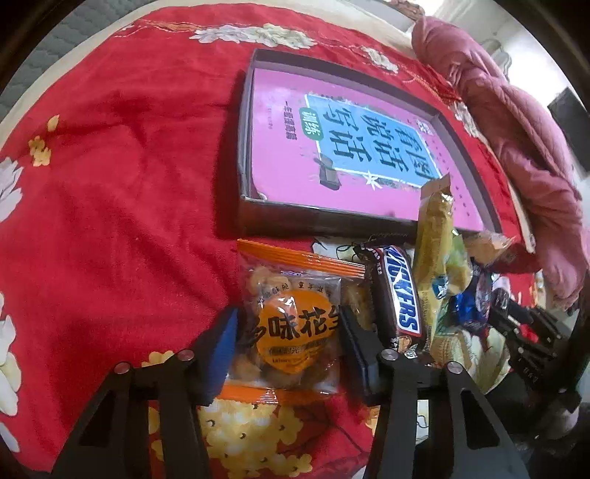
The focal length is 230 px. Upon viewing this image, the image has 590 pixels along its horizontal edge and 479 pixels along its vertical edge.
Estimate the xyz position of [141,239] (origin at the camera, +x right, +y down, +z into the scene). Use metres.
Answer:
(-0.081, -0.007, 0.105)

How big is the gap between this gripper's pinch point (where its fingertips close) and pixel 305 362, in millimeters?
37

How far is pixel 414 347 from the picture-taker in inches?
4.03

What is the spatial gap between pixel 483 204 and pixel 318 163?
23.9 cm

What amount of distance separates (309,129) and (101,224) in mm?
181

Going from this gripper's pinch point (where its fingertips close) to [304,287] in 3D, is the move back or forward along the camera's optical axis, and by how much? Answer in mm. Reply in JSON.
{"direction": "back", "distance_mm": 25}

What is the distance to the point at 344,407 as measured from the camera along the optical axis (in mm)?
109

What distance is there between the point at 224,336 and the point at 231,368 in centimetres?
2.6

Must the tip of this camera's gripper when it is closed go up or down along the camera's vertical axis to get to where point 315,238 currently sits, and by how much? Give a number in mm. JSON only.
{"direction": "up", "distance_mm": 43}

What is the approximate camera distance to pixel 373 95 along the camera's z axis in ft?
0.814

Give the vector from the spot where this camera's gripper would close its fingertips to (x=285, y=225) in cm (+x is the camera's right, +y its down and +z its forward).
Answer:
(-0.3, -5.0, 0.1)

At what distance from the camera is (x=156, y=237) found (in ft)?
0.356

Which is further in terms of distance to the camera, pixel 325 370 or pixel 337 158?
pixel 337 158

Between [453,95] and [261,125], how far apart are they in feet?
1.749

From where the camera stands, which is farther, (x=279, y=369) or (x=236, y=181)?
(x=236, y=181)

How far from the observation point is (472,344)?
158mm

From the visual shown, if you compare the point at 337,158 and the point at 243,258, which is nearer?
the point at 243,258

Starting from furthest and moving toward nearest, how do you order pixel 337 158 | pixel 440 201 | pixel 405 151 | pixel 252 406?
pixel 405 151, pixel 337 158, pixel 440 201, pixel 252 406

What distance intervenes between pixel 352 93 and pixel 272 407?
0.332 meters

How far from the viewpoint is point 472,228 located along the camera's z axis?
8.31 inches

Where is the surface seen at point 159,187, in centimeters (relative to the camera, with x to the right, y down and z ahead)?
(-8.6, -4.2, 12.7)

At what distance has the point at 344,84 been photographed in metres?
0.234

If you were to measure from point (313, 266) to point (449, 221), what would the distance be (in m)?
0.096

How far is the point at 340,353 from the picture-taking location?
4.17 inches

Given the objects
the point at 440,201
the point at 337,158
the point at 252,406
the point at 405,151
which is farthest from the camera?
the point at 405,151

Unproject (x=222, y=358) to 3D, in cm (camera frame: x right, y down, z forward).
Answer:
(-2.7, 4.3, 8.2)

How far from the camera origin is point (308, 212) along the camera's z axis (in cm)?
11.9
